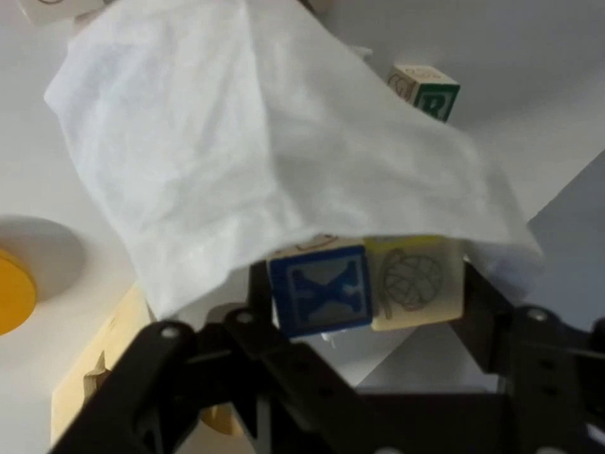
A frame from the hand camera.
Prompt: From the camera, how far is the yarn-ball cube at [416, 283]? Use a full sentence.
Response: In this image, the depth of the yarn-ball cube at [416, 283] is roughly 0.148 m.

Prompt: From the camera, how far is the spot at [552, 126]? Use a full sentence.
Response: In this image, the depth of the spot at [552, 126] is roughly 0.372 m.

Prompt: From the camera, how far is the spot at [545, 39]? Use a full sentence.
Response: In this image, the depth of the spot at [545, 39] is roughly 0.314 m.

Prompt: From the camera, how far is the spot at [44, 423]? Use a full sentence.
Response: In this image, the depth of the spot at [44, 423] is roughly 0.373 m.

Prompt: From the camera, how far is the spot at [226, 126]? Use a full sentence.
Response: In this image, the depth of the spot at [226, 126] is roughly 0.144 m.

